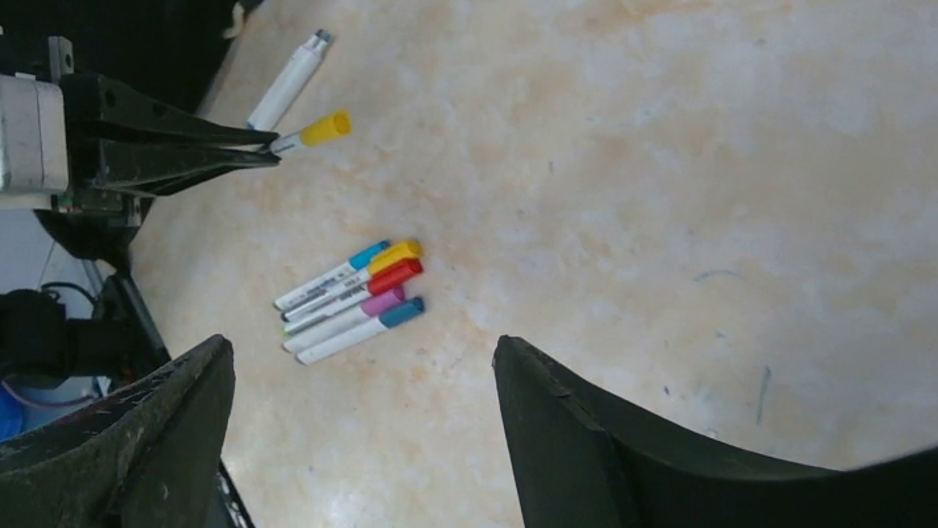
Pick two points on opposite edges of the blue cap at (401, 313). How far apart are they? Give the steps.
True size: about 3.2 cm
Endpoints: (381, 323), (423, 303)
Size in pixels = sqrt((423 - 381)^2 + (323 - 303)^2) = 47 px
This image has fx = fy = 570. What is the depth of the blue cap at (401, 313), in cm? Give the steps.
Depth = focal length * true size / size in pixels = 570 * 3.2 / 47 = 38.8 cm
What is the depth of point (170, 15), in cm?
51.3
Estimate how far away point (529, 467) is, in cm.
11.6
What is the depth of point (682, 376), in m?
0.264
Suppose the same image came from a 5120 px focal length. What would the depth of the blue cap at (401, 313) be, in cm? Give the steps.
Depth = focal length * true size / size in pixels = 5120 * 3.2 / 47 = 348.6 cm
